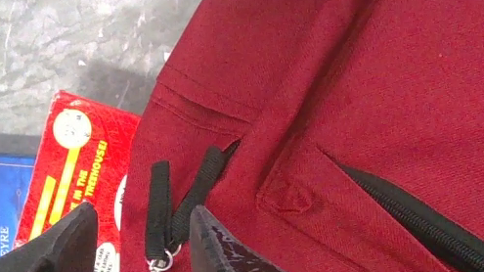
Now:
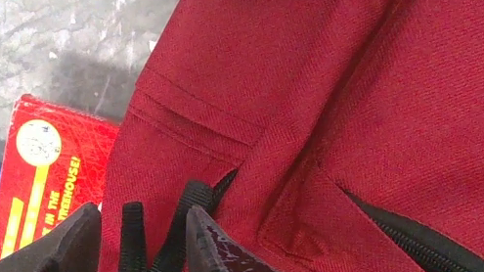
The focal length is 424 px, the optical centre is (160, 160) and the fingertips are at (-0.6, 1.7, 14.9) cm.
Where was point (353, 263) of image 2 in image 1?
[338, 219]
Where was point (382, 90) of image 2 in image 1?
[352, 80]
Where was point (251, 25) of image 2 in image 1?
[250, 34]
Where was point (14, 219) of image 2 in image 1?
[46, 195]
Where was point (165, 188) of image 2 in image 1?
[181, 159]
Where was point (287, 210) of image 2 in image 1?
[281, 174]
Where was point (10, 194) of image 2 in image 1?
[44, 173]
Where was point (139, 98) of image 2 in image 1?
[159, 89]
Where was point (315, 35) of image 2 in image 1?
[299, 41]
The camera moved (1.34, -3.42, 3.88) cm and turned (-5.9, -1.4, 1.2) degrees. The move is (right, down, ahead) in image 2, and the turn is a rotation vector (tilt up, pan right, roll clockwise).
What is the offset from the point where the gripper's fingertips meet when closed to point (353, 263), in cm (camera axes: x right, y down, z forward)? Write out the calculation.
Same point in image 1: (338, 219)
Lens distortion: small
Without the rotation = (338, 219) rotated by (5.9, 1.4, -1.2) degrees = (349, 172)
Parallax in y = 172 - 263 = -91 px
Pixels from centre = 172 - 160 = 12 px
Depth = (focal length * move down - pixels from centre * move ahead) / parallax = (424 * (-3.42) - 12 * 3.88) / (-91) = (-1450.08 - 46.56) / (-91) = -1496.64 / (-91) = 16.4 cm
Right of the camera = (x - centre x) * depth / focal length = (353 - 160) * 16.4 / 424 = 7.5 cm
Down from the camera = (y - centre y) * depth / focal length = (263 - 160) * 16.4 / 424 = 4.0 cm
From the fingertips = (right, down, depth) - fingertips = (7.5, 4.0, 16.4) - (-0.6, 1.7, 14.9) = (8.1, 2.3, 1.5) cm
Between the fingers? no
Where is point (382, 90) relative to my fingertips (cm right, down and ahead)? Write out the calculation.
Same point in image 1: (352, 80)
Lens distortion: small
Without the rotation = (352, 80) rotated by (5.9, 1.4, -1.2) degrees = (368, 28)
Parallax in y = 28 - 90 = -62 px
Pixels from centre = 28 - 160 = -132 px
Depth = (focal length * move down - pixels from centre * move ahead) / parallax = (424 * (-3.42) - (-132) * 3.88) / (-62) = (-1450.08 - (-512.16)) / (-62) = -937.92 / (-62) = 15.1 cm
Right of the camera = (x - centre x) * depth / focal length = (382 - 160) * 15.1 / 424 = 7.9 cm
Down from the camera = (y - centre y) * depth / focal length = (90 - 160) * 15.1 / 424 = -2.5 cm
From the fingertips = (right, down, depth) - fingertips = (7.9, -2.5, 15.1) - (-0.6, 1.7, 14.9) = (8.5, -4.2, 0.2) cm
Between the fingers? no
